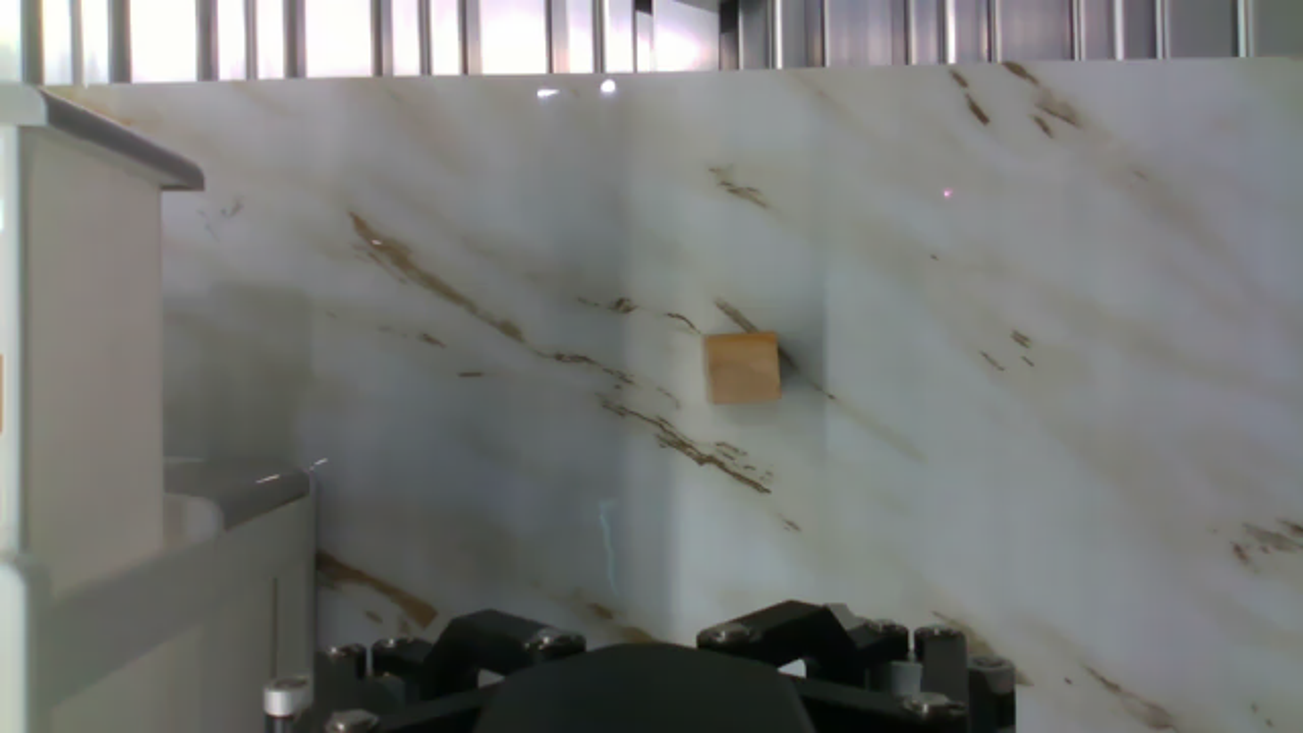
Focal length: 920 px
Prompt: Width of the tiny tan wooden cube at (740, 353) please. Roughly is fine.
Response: 32mm

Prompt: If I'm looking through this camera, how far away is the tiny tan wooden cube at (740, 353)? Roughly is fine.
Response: 398mm

